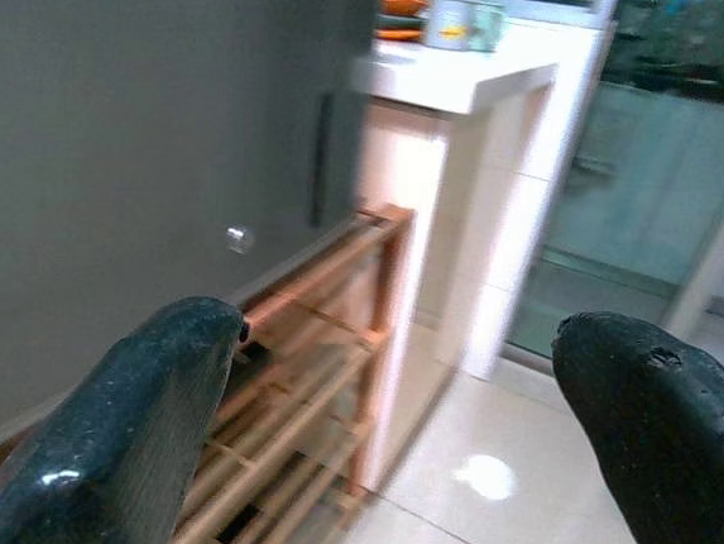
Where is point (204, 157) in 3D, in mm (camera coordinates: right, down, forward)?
(-94, -67, 302)

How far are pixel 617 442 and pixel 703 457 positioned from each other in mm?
18

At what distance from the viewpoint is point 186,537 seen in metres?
0.41

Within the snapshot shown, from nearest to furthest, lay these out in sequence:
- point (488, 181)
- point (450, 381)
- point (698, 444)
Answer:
1. point (698, 444)
2. point (488, 181)
3. point (450, 381)

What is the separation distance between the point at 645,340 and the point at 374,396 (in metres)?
0.71

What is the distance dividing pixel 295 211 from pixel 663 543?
0.35m

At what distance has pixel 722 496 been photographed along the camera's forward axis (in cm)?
6.2

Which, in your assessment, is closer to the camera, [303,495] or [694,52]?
[303,495]

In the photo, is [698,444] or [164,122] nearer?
[698,444]

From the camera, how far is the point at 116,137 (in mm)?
249

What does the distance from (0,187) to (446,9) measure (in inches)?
32.58

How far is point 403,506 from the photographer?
95.5cm

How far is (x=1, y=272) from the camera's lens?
22.3 centimetres

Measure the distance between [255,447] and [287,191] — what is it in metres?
0.28

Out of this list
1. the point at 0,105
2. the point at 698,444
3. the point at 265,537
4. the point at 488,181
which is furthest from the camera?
the point at 488,181

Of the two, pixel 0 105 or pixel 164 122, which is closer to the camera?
pixel 0 105

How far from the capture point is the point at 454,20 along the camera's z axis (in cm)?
86.6

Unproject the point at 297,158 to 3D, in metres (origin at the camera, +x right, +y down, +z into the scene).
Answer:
(-0.049, -0.085, 0.384)

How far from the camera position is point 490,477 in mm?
1019

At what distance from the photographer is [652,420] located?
73 mm

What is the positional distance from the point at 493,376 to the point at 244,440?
0.90 metres

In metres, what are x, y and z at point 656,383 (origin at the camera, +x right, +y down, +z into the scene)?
(0.041, 0.016, 0.072)

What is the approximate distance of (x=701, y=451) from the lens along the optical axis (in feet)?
0.21
